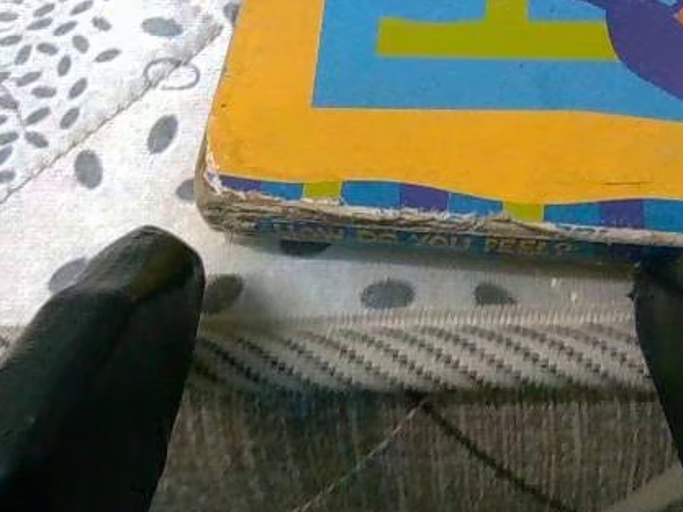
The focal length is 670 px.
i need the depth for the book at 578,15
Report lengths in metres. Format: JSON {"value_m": 0.111}
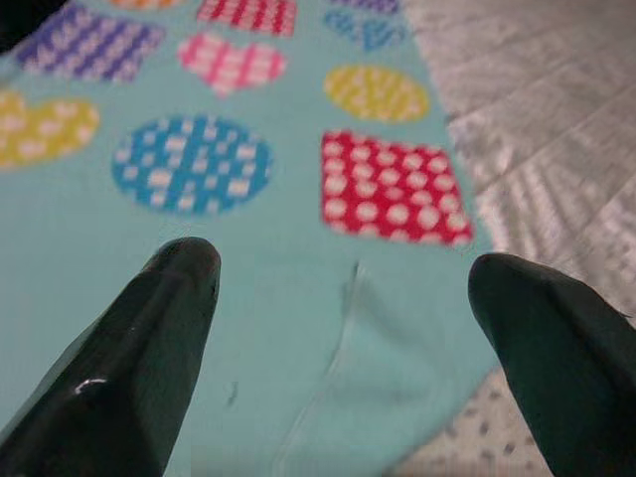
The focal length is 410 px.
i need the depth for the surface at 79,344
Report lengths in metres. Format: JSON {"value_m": 0.064}
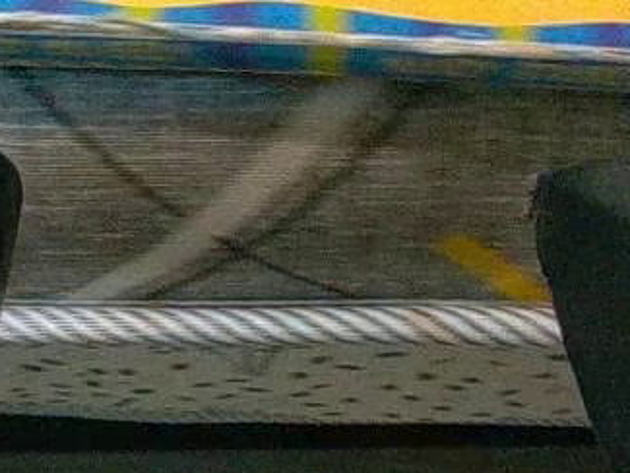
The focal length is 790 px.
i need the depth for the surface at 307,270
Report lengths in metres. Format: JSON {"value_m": 0.167}
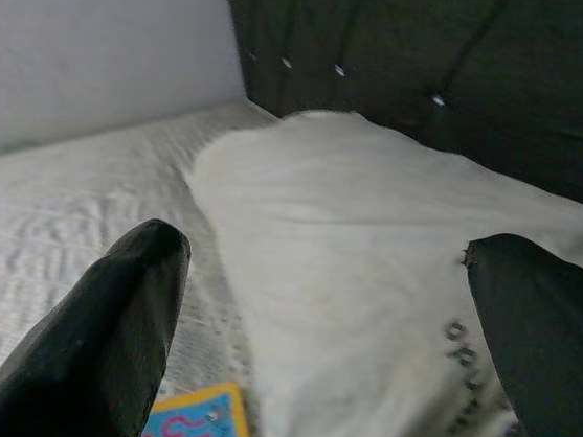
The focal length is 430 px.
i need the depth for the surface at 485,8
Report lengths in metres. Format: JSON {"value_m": 0.486}
